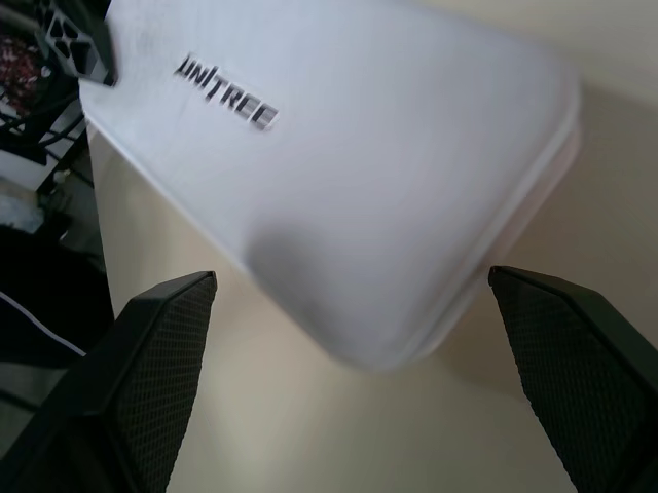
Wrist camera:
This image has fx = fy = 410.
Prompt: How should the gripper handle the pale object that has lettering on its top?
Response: It should close its fingers gently and evenly on opposite sides of the object, taking care not to scratch its surface.

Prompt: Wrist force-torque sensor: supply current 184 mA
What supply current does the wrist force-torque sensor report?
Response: The wrist force-torque sensor reports a supply current of 184 mA.

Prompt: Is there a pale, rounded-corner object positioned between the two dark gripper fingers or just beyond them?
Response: Yes, a pale object with rounded corners is visible there.

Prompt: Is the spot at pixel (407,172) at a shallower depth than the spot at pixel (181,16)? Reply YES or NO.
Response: YES

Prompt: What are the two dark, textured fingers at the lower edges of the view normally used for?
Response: Gripping and holding objects

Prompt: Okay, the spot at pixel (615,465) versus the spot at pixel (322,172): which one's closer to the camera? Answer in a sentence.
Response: The spot at pixel (615,465) sits closer.

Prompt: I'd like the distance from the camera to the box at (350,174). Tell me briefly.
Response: Close to 0.098 m.

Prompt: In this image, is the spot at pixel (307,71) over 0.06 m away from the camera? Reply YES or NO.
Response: YES

